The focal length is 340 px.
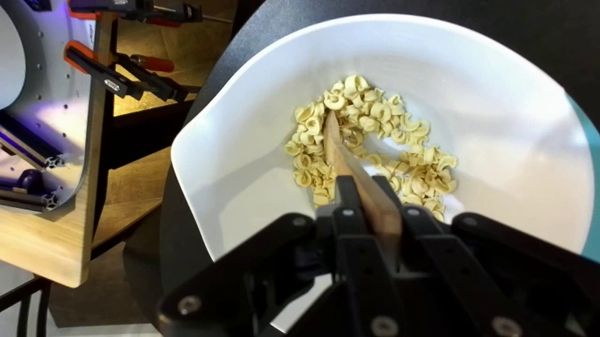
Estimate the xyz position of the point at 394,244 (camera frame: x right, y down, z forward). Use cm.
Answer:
(3.3, 2.7, 12.4)

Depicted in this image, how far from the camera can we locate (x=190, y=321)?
0.262ft

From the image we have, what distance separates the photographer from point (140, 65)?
0.507 m

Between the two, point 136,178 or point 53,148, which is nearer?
point 53,148

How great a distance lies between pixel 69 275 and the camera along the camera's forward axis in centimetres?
55.6

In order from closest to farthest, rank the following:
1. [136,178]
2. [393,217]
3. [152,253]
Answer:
[393,217] < [152,253] < [136,178]

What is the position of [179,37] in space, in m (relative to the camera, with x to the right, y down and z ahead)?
(-0.442, -0.476, 1.241)

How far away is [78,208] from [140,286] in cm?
50.3

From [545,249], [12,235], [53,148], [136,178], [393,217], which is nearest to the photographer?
[545,249]

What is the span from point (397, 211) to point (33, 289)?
3.034 ft

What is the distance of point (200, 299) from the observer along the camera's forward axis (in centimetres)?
8.6

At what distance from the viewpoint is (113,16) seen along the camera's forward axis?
16.80 inches

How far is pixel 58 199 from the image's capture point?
501 mm

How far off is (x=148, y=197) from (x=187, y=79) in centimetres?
53.2

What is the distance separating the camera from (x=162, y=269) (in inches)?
20.85

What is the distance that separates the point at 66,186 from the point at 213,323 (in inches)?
20.48

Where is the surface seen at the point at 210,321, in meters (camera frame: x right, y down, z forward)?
(-0.021, 0.036, 0.080)

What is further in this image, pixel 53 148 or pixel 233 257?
pixel 53 148

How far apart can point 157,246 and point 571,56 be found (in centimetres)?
89.1

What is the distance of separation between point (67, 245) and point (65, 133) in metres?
0.187

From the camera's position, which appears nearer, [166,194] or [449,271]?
[449,271]

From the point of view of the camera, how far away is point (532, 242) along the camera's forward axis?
108 mm

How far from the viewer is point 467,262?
0.301ft
